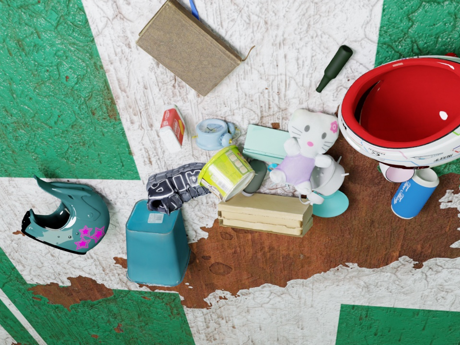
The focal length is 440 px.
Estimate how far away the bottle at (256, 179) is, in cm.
126.0
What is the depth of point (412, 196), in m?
1.162
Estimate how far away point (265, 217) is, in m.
1.214
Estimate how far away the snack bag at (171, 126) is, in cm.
113.6
